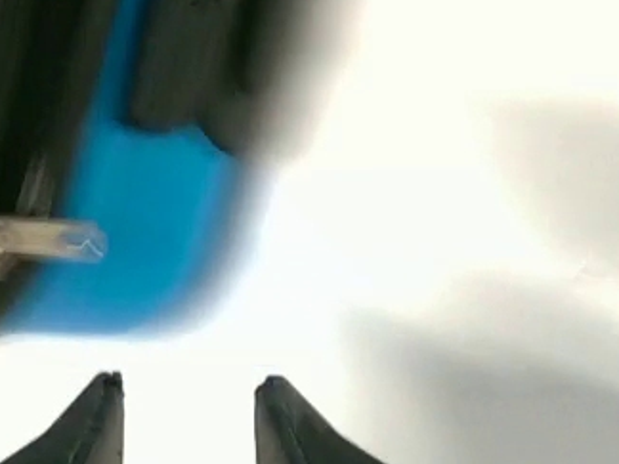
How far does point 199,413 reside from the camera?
1.021 feet

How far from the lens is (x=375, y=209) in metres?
0.28

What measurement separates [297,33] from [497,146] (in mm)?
91

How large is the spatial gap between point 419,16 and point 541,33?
1.79 inches

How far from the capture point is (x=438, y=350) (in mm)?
262

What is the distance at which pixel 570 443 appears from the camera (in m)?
0.23

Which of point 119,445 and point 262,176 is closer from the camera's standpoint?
point 119,445

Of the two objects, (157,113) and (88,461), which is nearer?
(88,461)

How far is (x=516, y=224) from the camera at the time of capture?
25.5cm

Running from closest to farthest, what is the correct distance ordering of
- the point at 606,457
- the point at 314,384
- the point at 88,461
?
the point at 88,461
the point at 606,457
the point at 314,384

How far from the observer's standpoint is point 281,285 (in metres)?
0.30

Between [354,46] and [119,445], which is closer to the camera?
[119,445]

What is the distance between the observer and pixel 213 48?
0.24m

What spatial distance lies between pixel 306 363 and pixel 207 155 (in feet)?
0.29

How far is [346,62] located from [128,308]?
0.13 m

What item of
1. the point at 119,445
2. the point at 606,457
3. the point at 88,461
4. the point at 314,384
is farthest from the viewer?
the point at 314,384

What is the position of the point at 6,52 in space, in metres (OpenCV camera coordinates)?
(-0.083, -0.049, 0.199)

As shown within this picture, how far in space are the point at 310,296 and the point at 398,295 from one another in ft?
0.12

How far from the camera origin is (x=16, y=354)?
38.1 centimetres

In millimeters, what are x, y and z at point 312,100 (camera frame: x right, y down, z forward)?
(0, -52, 305)

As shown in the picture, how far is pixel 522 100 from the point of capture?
0.26 metres

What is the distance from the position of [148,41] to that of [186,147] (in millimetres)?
43

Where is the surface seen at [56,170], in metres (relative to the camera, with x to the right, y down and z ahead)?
(-0.074, -0.018, 0.213)
